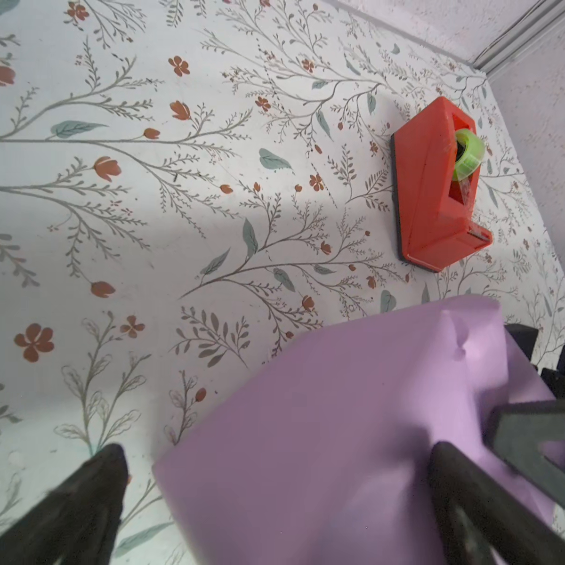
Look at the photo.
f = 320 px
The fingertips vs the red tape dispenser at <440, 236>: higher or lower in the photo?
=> lower
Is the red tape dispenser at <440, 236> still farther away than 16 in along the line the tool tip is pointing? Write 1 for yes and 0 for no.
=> 0
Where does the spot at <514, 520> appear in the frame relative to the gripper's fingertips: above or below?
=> below
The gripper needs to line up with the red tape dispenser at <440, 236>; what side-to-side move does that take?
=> right 151 mm
